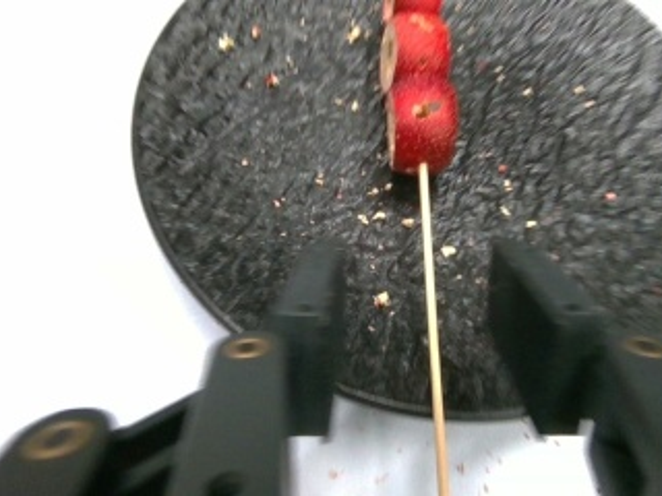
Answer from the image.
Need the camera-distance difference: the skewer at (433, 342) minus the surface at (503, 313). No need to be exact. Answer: approx. 28 millimetres
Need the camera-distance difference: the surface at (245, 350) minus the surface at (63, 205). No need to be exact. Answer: approx. -89 millimetres
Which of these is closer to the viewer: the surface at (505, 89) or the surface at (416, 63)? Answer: the surface at (416, 63)
